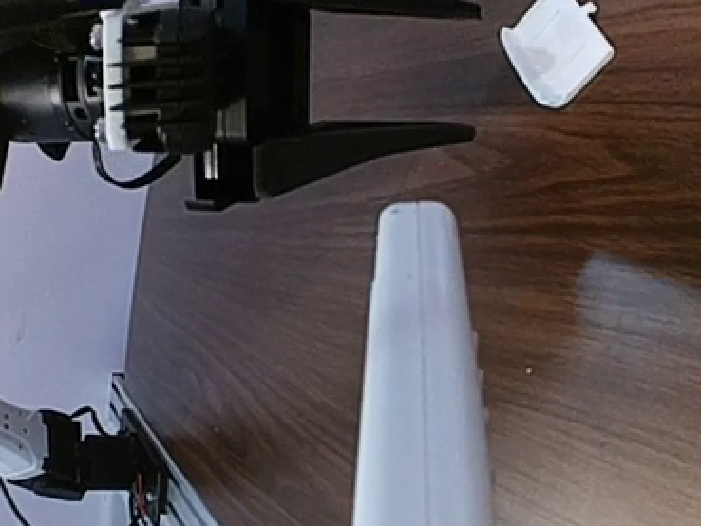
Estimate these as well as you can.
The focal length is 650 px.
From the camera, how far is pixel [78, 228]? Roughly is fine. roughly 798 millimeters
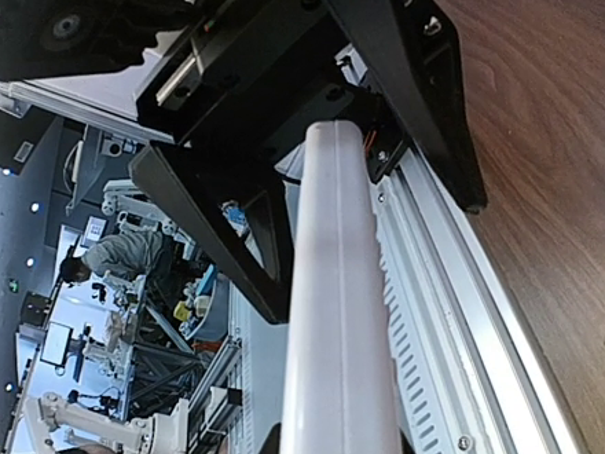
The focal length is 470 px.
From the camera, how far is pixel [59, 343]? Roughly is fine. roughly 3134 millimeters
